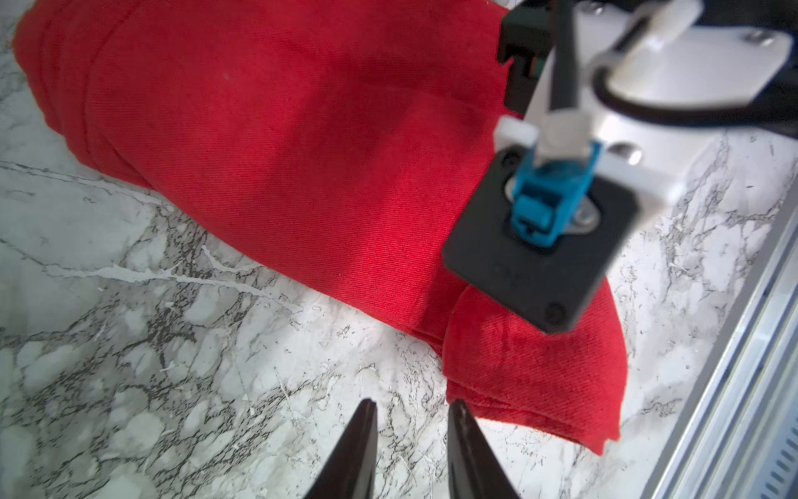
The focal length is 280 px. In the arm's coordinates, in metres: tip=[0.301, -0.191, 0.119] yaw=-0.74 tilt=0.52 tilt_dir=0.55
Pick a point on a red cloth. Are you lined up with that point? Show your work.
Red cloth: at (306, 118)
Where the gripper would land: (384, 331)
Offset right in the picture ≈ -0.051 m
Offset up in the picture ≈ 0.131 m
Picture right, in the arm's axes = (cos(yaw), sin(yaw)) = (cos(-0.74), sin(-0.74)) = (0.738, -0.674)
Picture up, in the arm's axes = (-sin(yaw), cos(yaw)) = (0.674, 0.738)
Move = offset right × picture right + offset up × picture up = -0.051 × (0.738, -0.674) + 0.131 × (0.674, 0.738) = (0.051, 0.131) m
New position = tip + move = (0.301, -0.191) + (0.051, 0.131) = (0.352, -0.060) m
Distance to move = √(0.051² + 0.131²) = 0.141 m
Lined up (within 0.02 m)? 0.141 ≥ 0.02, so no
